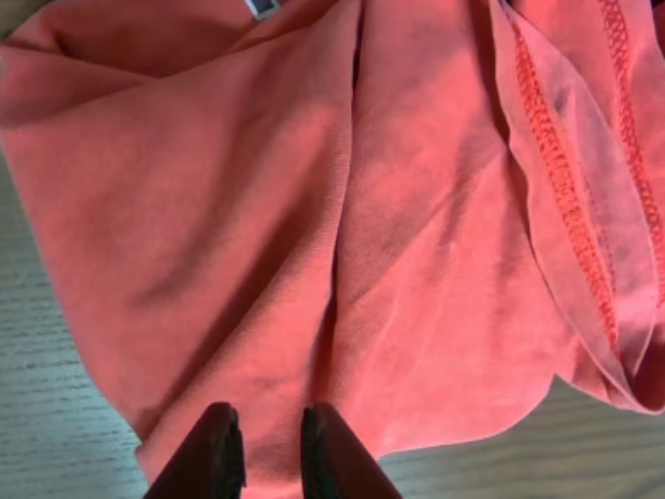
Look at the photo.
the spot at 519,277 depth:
202 millimetres.
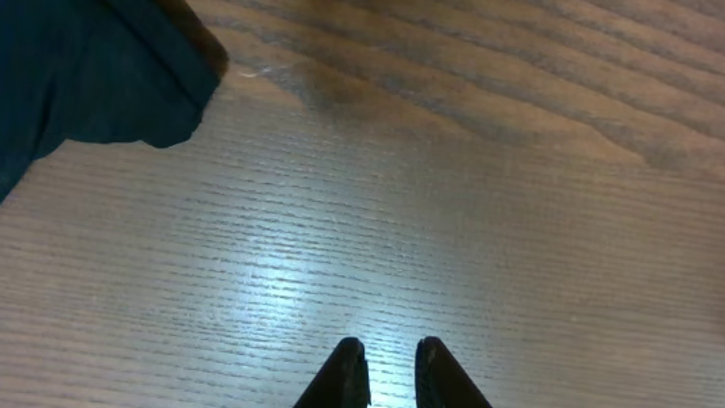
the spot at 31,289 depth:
203 millimetres.
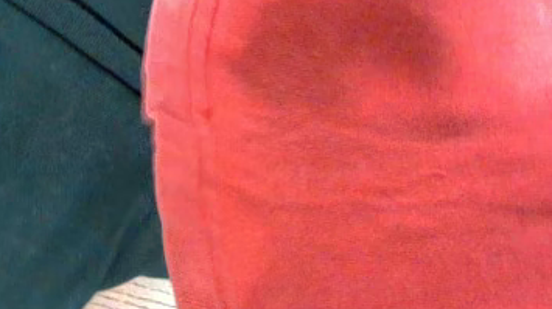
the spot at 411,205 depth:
166 millimetres.
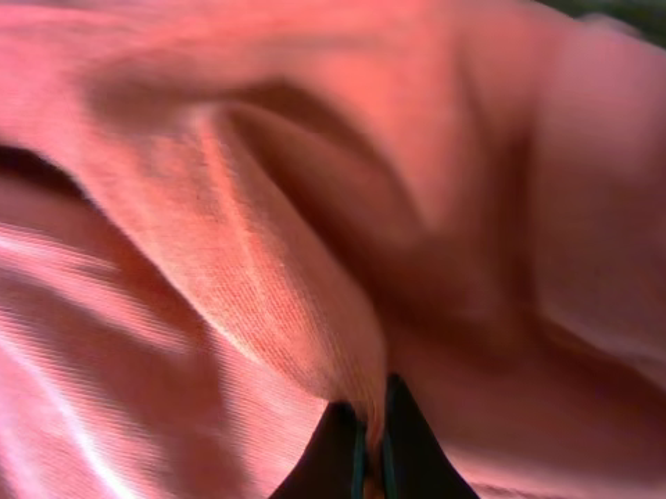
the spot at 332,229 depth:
101 millimetres.
